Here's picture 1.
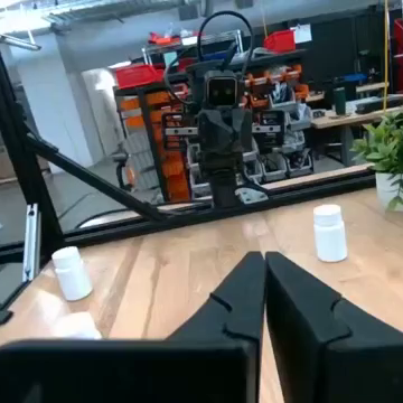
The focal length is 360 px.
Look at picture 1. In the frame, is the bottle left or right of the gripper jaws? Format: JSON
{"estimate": "right"}
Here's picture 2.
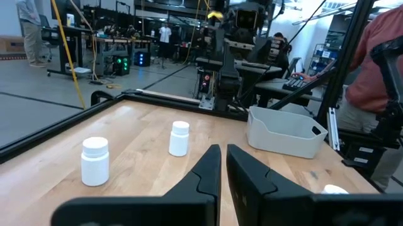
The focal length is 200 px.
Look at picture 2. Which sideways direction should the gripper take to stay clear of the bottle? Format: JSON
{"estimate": "right"}
